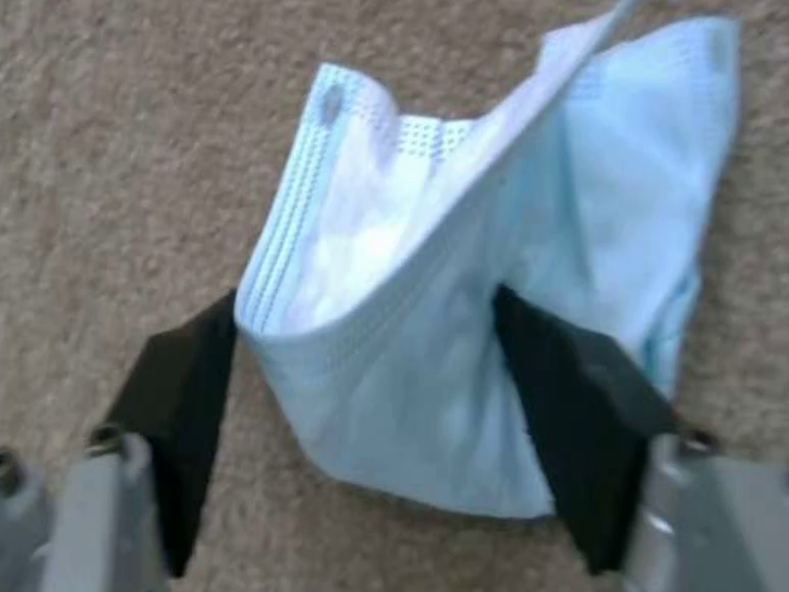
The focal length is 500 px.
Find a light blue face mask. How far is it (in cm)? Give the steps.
Position in the image: (568, 195)
Endpoints: (285, 170), (696, 275)
Span in the image = √((696 - 285)² + (275 - 170)²) = 424 px
Actual span ≈ 10.0 cm
Depth = focal length × actual span / span in the image = 500 × 10.0 / 424 = 11.8 cm
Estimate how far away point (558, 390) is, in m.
0.095
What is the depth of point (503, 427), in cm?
11.6
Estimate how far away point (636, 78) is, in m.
0.112
